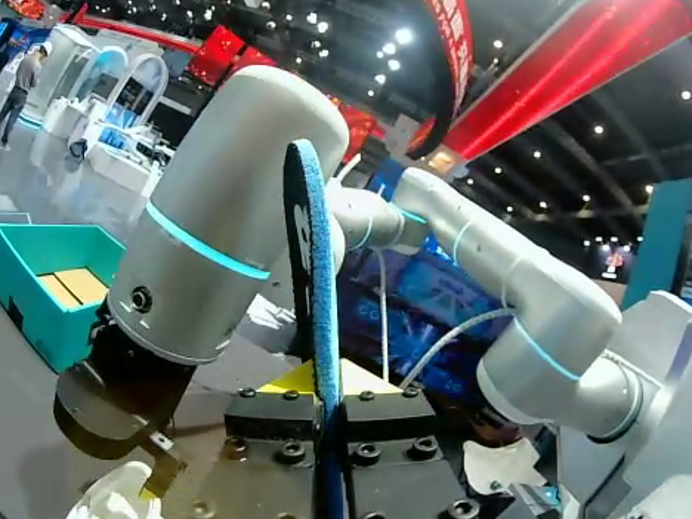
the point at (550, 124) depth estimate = 4.586 m
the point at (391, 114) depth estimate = 6.400 m
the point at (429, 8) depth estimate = 3.102 m
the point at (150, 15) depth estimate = 4.920 m
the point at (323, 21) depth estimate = 4.641 m
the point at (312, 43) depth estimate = 5.400 m
